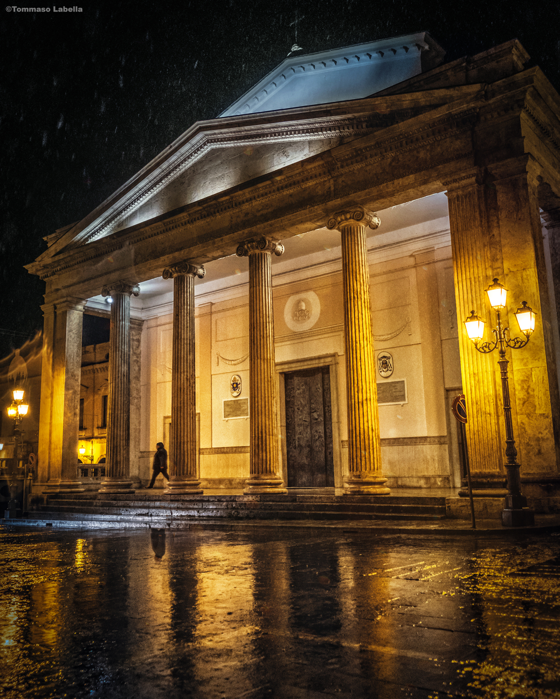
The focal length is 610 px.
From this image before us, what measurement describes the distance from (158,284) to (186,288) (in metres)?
5.89

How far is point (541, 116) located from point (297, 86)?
7.88 metres

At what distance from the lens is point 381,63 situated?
669 inches

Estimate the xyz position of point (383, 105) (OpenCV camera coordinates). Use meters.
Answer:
(2.32, -5.48, 13.57)

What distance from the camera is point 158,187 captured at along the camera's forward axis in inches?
744

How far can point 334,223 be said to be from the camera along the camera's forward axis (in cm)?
1448

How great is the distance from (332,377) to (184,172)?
7795mm

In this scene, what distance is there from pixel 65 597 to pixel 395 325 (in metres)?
13.8

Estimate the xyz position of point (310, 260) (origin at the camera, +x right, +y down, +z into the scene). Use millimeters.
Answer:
(1005, -2965, 20266)

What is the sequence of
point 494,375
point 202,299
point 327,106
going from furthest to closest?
1. point 202,299
2. point 327,106
3. point 494,375

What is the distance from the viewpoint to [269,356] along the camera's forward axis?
51.1 ft

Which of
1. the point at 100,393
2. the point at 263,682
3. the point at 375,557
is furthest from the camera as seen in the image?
the point at 100,393

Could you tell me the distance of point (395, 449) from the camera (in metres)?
17.5

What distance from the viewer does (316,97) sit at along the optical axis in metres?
17.7

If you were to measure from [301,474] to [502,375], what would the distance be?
418 inches

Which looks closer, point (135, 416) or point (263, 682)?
point (263, 682)

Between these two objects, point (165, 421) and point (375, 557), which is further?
point (165, 421)

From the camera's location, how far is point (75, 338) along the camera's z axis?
69.3 ft

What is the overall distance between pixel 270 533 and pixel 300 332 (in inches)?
396

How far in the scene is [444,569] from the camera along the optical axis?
6508mm

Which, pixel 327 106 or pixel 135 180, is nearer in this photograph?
pixel 327 106

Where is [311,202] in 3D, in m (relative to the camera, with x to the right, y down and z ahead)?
(0.80, -3.68, 15.12)

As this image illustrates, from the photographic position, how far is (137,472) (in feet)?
81.0
